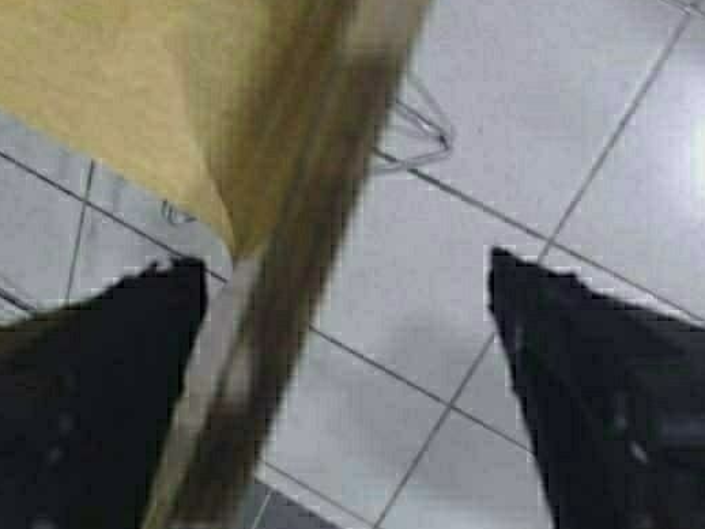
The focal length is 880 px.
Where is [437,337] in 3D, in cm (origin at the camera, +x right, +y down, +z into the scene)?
(9.9, 8.6, 103.4)

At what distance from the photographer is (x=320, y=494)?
1240mm

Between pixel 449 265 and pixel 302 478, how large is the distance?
0.43 m

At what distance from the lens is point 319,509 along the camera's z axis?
49.30 inches

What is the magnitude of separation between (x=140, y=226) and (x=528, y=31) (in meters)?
0.54

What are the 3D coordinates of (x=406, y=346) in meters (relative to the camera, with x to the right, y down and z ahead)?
(0.064, 0.097, 1.057)

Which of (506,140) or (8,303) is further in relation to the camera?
(8,303)

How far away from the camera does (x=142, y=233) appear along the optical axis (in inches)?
43.68

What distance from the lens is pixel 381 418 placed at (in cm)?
112.8

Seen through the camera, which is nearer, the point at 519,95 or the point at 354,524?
the point at 519,95

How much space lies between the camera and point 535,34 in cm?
81.4

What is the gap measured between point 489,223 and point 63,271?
0.59 meters

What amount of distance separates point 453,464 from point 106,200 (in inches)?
21.41

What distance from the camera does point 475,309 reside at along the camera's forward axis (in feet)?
3.27

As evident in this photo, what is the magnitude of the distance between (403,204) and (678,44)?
0.33 metres

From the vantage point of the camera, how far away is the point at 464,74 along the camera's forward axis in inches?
33.89

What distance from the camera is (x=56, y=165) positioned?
1.10 metres

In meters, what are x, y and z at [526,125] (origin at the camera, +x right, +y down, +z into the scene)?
(0.171, -0.137, 0.865)

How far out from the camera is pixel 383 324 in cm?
105.4

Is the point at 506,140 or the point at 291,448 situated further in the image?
the point at 291,448

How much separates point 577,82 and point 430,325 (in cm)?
34.1
